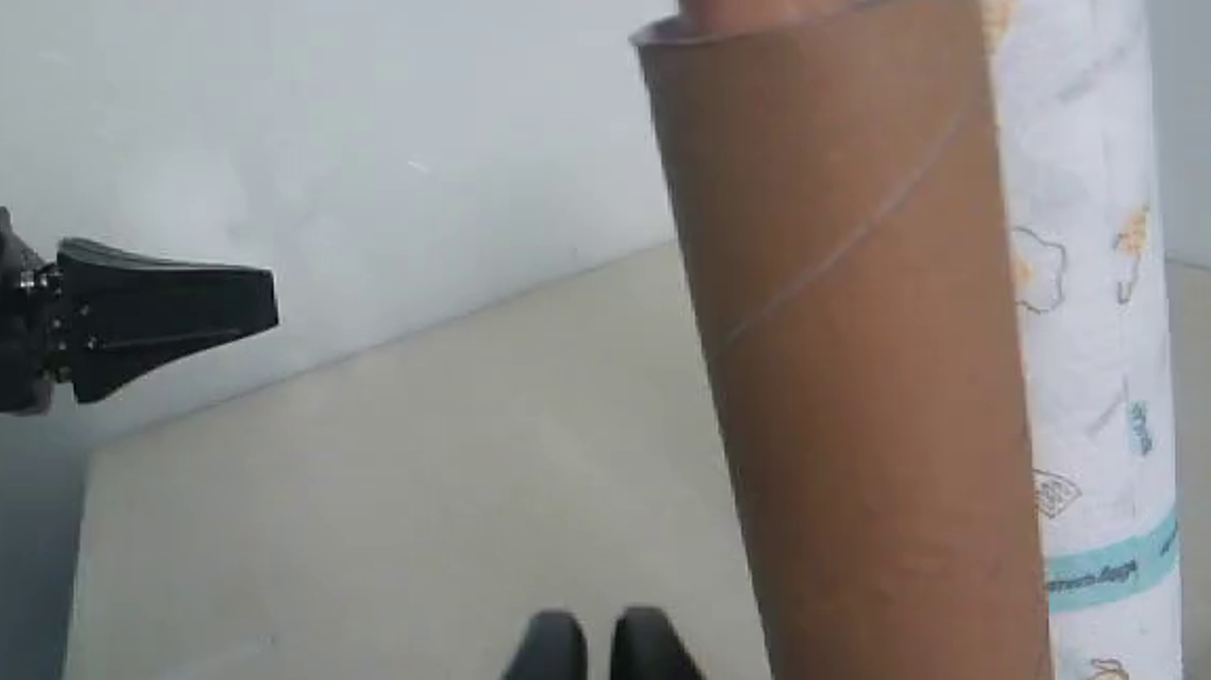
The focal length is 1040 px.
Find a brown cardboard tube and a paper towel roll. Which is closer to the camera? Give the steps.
Brown cardboard tube: pixel (832, 161), depth ~ 13.8 cm
Paper towel roll: pixel (1066, 24), depth ~ 26.8 cm
Compare the depths: 13.8 < 26.8
Closer: brown cardboard tube
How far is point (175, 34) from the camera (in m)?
0.80
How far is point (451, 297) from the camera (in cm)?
94.7
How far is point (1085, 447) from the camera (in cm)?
30.6
